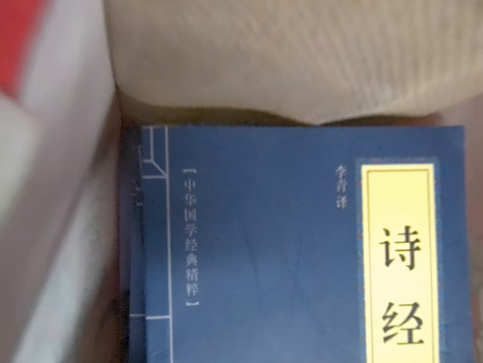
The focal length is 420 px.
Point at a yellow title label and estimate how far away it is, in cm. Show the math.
Location: (402, 287)
Edges: (364, 286), (438, 285)
Apparent size = √((438 - 364)² + (286 - 285)²) = 74 px
Actual size ≈ 2.7 cm
Distance = focal length × actual size / apparent size = 420 × 2.7 / 74 = 15.3 cm
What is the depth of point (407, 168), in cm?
15.1
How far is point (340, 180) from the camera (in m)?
0.150
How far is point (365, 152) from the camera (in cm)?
15.0
